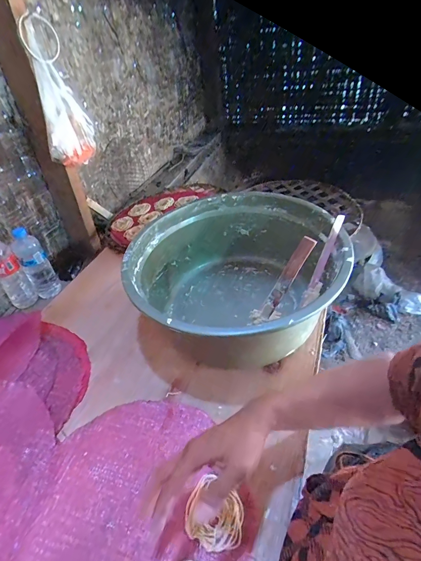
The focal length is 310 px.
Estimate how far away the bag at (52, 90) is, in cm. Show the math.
Endpoints: (39, 15), (79, 166)
Physical size ≈ 39.7 cm
Apparent size = √((79 - 39)² + (166 - 15)²) = 156 px
Depth = focal length × physical size / apparent size = 310 × 39.7 / 156 = 78.9 cm
